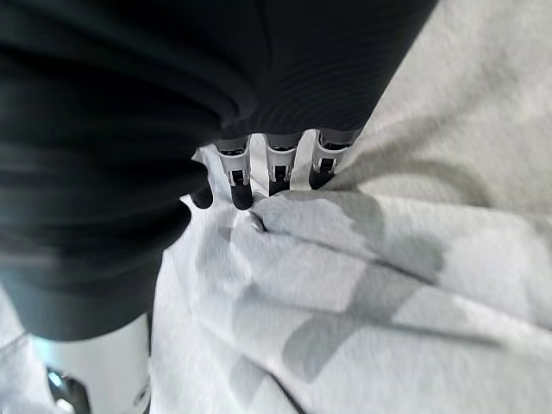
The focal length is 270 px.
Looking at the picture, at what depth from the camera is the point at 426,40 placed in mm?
134

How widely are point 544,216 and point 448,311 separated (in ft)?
0.16

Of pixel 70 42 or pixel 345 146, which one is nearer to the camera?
pixel 70 42

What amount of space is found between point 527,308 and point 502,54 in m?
0.11

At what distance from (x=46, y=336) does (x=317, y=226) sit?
109mm

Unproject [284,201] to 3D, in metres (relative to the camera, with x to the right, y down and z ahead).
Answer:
(0.011, -0.010, 0.144)

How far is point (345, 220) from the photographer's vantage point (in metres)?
0.13

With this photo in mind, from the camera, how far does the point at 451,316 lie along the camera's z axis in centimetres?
10.5

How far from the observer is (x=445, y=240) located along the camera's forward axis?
0.11 m

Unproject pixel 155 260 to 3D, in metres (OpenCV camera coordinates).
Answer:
(-0.027, 0.010, 0.067)

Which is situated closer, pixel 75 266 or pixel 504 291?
pixel 75 266

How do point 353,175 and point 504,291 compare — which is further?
point 353,175

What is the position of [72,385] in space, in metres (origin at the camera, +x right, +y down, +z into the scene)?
(-0.050, 0.043, 0.071)

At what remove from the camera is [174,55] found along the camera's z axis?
0.149ft

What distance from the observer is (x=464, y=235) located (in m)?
0.11

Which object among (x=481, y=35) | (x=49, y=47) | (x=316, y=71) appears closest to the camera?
(x=49, y=47)

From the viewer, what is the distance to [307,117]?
80mm

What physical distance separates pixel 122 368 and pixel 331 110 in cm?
9.3

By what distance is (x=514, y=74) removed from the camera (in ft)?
0.39

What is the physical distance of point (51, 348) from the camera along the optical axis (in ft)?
0.20

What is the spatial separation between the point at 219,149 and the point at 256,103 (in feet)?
0.14

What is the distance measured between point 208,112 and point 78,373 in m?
0.07

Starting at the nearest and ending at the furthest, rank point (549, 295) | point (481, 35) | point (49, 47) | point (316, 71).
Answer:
point (49, 47), point (316, 71), point (549, 295), point (481, 35)
